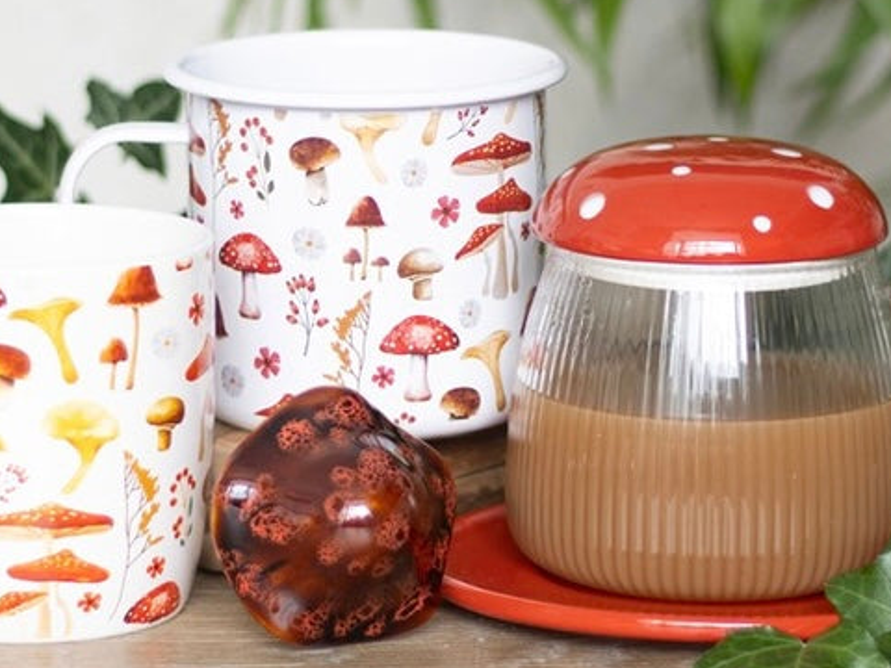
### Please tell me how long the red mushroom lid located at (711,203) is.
3.3 in end to end.

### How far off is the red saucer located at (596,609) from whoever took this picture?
I'd estimate 29.5 in.

